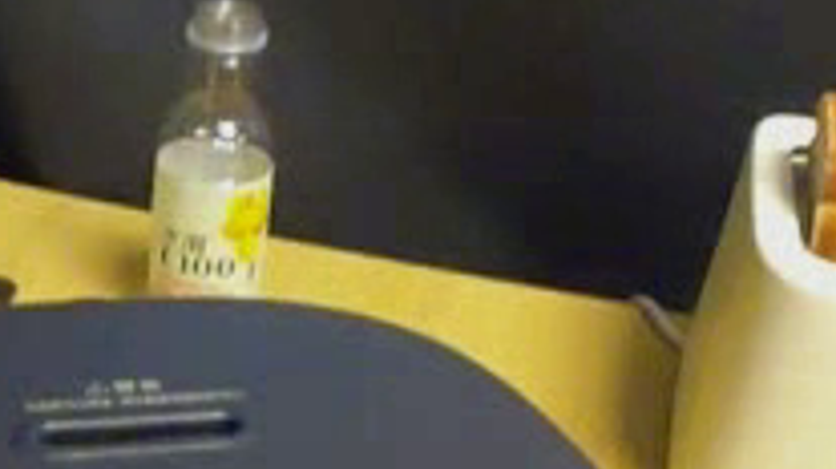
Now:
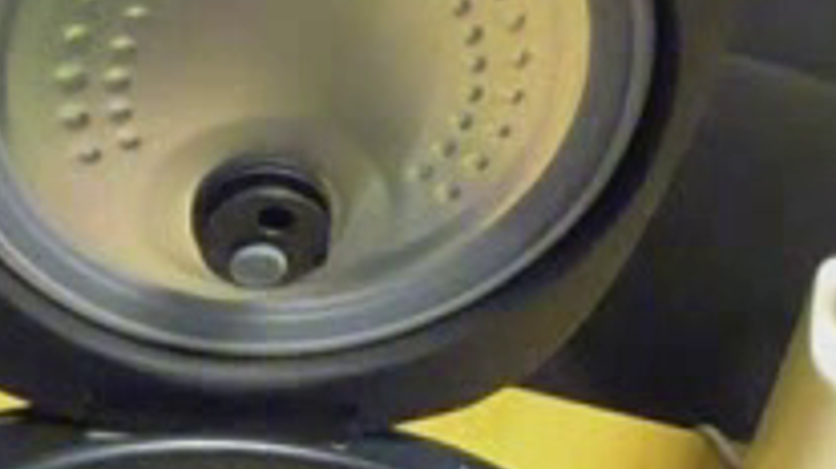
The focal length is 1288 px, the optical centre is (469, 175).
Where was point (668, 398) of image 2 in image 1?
[594, 265]
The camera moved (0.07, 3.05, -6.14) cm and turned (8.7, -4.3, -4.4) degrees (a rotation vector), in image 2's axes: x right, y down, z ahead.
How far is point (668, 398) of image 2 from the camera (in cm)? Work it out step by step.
Same point in image 1: (594, 265)
Lens distortion: too large to triangulate
Estimated depth: about 88.8 cm
